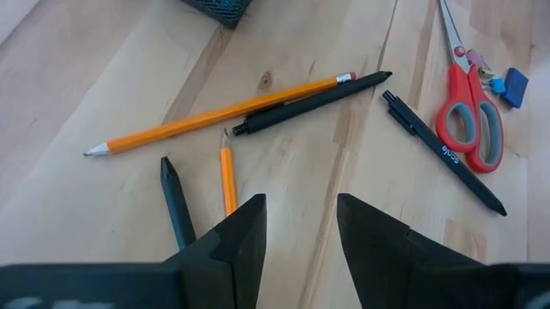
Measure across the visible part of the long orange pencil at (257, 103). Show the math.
Physical size ≈ 18.7 cm
Opposite edges: (85, 155), (355, 75)
Size in the image = √((355 − 85)² + (155 − 75)²) = 282 px
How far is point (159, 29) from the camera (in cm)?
18.1
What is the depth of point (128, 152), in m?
0.156
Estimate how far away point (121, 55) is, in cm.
16.9
